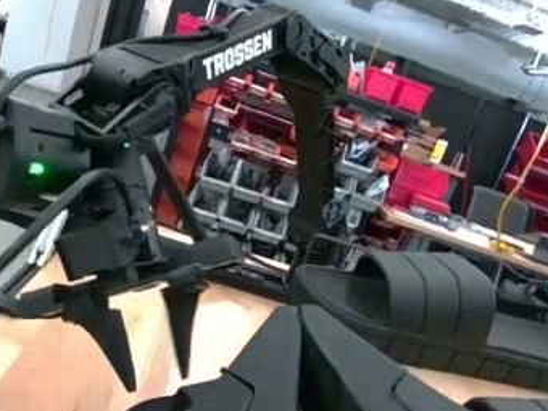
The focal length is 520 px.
Operator: Which would the camera see as farther away: pixel 476,240 or pixel 308,400? Answer in JSON.
Robot: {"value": "pixel 476,240"}
Operator: Compute the depth of pixel 145,368 in camera coordinates. Use millimetres. Answer in JSON.
Robot: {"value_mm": 500}
Operator: For this photo, is pixel 118,260 or pixel 279,290 closer to the camera? Answer in JSON.
Robot: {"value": "pixel 118,260"}
